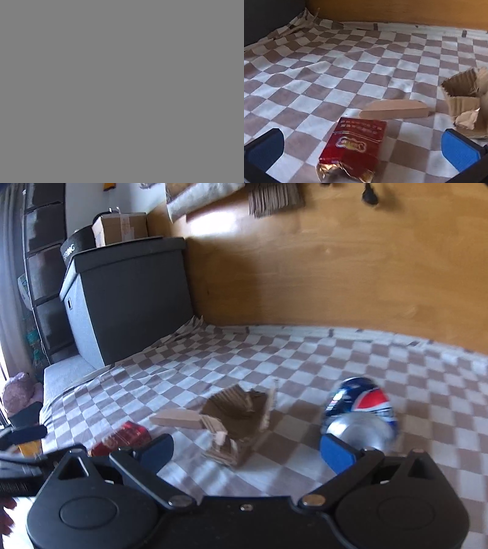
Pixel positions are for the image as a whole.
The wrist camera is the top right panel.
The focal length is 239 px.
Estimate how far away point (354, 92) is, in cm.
36.9
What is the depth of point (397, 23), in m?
0.64
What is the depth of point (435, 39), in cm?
58.1
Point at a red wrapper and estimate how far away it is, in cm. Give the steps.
Pixel: (355, 147)
Opposite edges: (325, 144), (378, 157)
Size in the image = √((378 - 325)² + (157 - 144)²) = 55 px
Actual size ≈ 5.3 cm
Distance from the camera = focal length · actual size / size in the image = 239 · 5.3 / 55 = 23.0 cm
